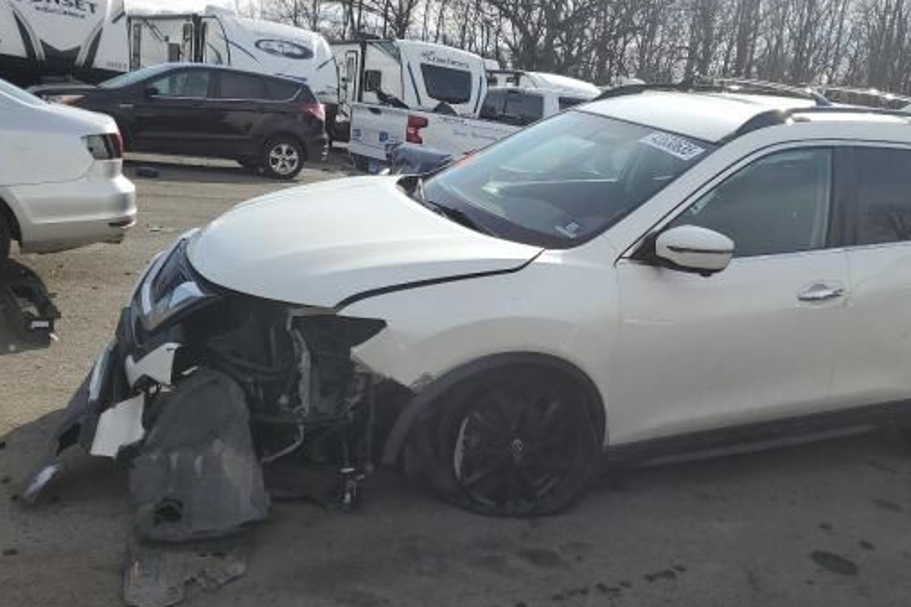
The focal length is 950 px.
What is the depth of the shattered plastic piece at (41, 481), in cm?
352.0
